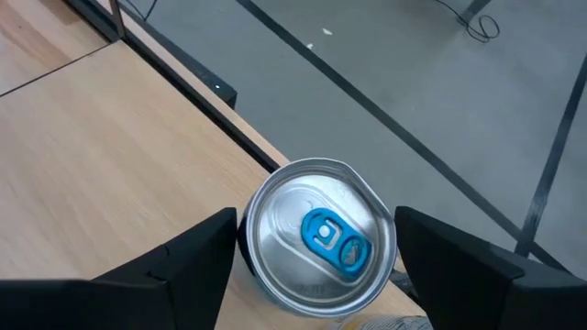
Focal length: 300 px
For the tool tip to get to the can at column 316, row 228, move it 0.001 m left, 0.003 m down and 0.003 m back.
